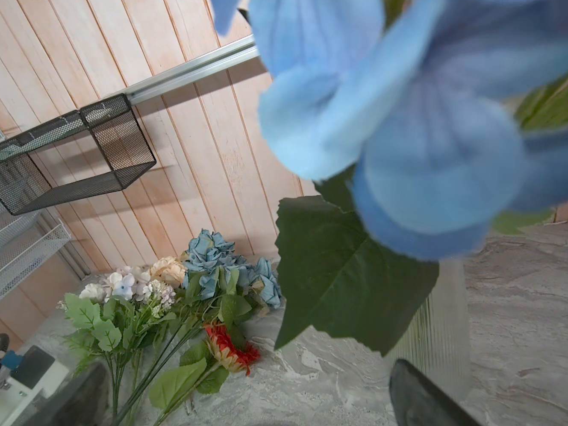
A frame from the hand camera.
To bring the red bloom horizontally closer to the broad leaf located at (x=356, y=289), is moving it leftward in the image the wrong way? Yes.
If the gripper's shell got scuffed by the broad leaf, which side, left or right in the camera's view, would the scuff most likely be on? Right.
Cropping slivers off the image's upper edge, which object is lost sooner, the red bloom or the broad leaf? The broad leaf.
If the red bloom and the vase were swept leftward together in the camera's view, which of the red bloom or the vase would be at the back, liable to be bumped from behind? The vase.
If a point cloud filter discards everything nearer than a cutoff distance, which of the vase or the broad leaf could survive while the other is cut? The vase.
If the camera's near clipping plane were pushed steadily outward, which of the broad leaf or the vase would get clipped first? The broad leaf.
